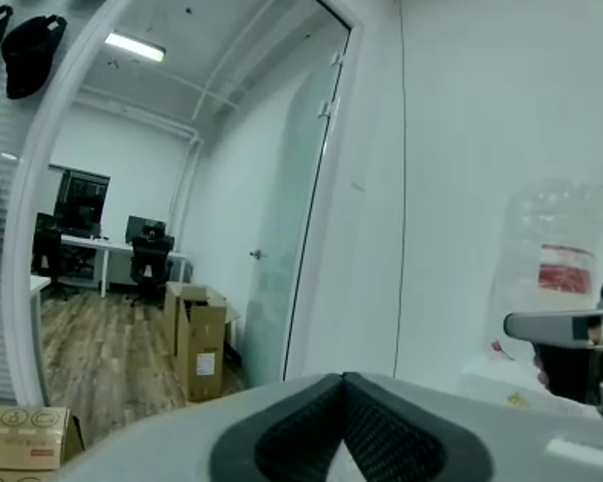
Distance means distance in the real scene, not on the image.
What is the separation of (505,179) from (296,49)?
2.827 m

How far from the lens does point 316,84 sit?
4.141 ft

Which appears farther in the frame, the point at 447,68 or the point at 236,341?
the point at 236,341

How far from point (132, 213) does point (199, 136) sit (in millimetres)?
1695

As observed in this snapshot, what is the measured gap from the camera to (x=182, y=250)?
4003 mm

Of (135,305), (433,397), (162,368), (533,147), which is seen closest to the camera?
(433,397)

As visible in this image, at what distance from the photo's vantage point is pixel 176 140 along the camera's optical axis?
379.6 cm

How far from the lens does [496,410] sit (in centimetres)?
4.7

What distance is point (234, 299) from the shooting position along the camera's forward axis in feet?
6.847

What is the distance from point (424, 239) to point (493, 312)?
410 millimetres

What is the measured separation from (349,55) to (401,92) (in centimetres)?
33.0

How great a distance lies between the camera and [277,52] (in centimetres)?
256.8

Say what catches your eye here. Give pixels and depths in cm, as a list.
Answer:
- bottle (557,267): 30.5 cm

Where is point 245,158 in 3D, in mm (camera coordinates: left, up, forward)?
(635, 923, 2554)

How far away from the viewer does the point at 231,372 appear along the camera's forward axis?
5.795ft

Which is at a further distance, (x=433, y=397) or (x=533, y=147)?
(x=533, y=147)

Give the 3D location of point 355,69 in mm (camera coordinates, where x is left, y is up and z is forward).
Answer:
(-246, 893, 1033)

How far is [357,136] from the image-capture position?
1.052 m
